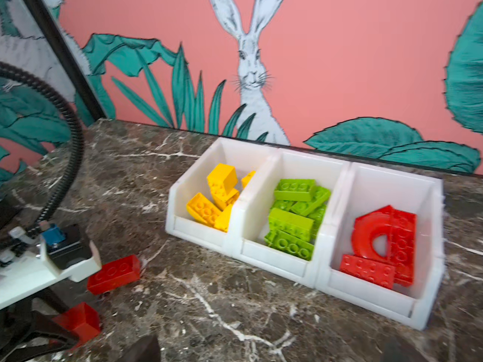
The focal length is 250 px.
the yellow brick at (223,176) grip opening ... 4.7 cm.
